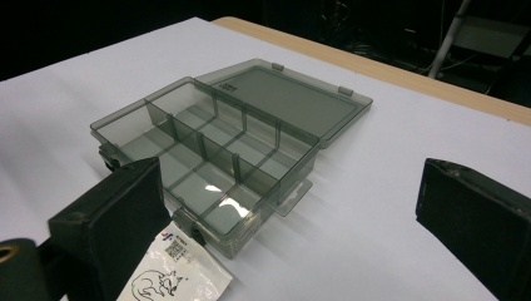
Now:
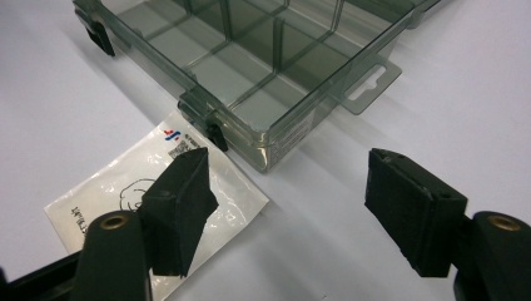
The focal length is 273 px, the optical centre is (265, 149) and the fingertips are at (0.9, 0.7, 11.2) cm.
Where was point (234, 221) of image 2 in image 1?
[211, 295]
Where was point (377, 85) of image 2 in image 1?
[297, 195]
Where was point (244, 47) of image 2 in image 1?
[216, 165]
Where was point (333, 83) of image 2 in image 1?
[269, 196]
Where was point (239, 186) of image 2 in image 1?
[214, 269]
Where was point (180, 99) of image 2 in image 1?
[174, 214]
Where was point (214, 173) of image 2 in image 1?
[197, 262]
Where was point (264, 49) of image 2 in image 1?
[229, 167]
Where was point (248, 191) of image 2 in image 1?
[219, 272]
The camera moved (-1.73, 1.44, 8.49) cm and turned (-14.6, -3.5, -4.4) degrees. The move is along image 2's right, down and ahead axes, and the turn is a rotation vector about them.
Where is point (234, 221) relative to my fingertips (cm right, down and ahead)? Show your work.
Match in image 1: (211, 295)
Lens distortion: small, but the point shifts too little to triangulate reliably
Depth by eye ≈ 12.7 cm
Right of the camera = (x - centre x) × depth / focal length = (234 - 265) × 12.7 / 273 = -1.4 cm
Down from the camera = (y - centre y) × depth / focal length = (221 - 149) × 12.7 / 273 = 3.3 cm
Offset = (right, down, depth) - fingertips = (-1.4, 3.3, 12.7) - (0.9, 0.7, 11.2) = (-2.3, 2.6, 1.5) cm
Would closing now pinch that exact spot? no
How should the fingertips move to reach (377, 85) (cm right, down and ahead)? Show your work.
Match in image 1: (297, 195)
Lens distortion: small
Corrected for the turn = (297, 195) rotated by (14.6, 3.5, 4.4) degrees = (313, 128)
Disparity in x = 313 - 377 = -64 px
Pixels from centre = 313 - 265 = 48 px
Depth = (focal length × move right - pixels from centre × move ahead) / disparity = (273 × (-1.73) - 48 × 8.49) / (-64) = (-472.29 - 407.52) / (-64) = -879.81 / (-64) = 13.7 cm
Right of the camera = (x - centre x) × depth / focal length = (377 - 265) × 13.7 / 273 = 5.6 cm
Down from the camera = (y - centre y) × depth / focal length = (85 - 149) × 13.7 / 273 = -3.2 cm
Offset = (right, down, depth) - fingertips = (5.6, -3.2, 13.7) - (0.9, 0.7, 11.2) = (4.7, -3.9, 2.5) cm
Would closing now pinch that exact spot? no
